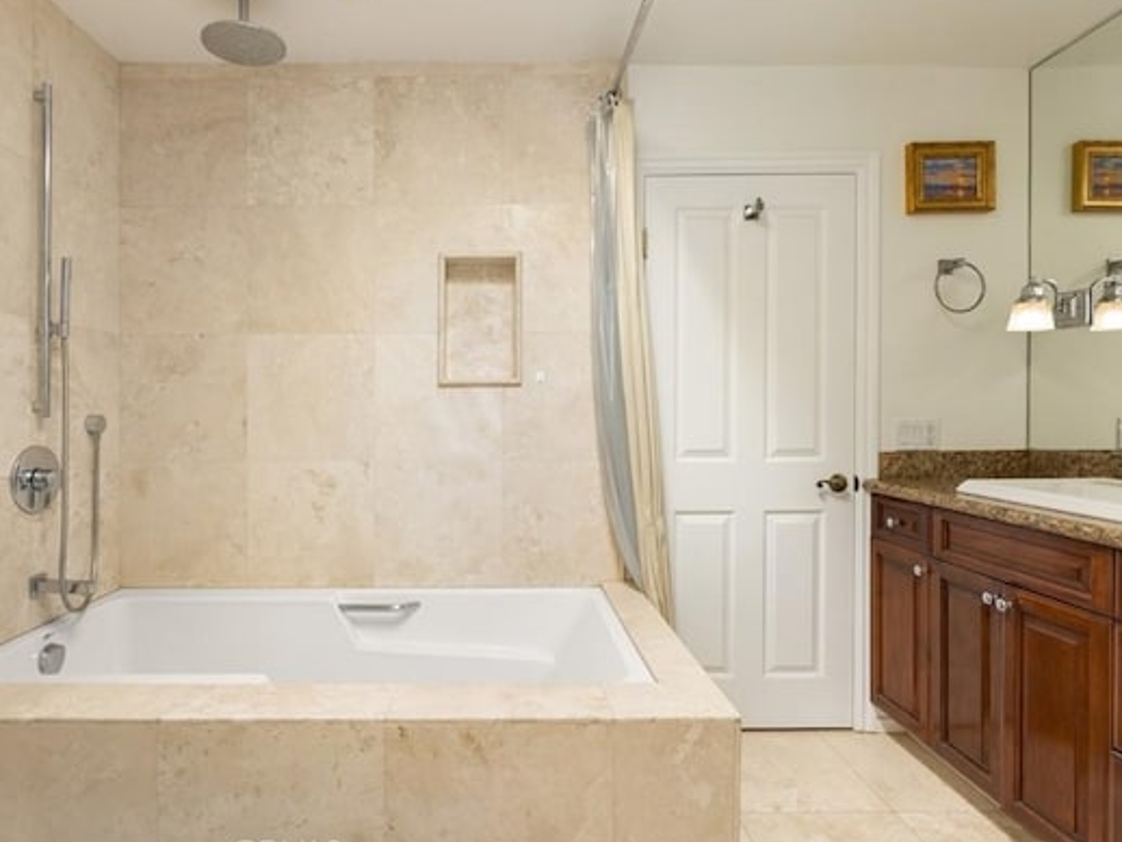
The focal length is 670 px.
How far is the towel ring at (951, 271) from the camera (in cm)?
242.2
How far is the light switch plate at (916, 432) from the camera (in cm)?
243.9
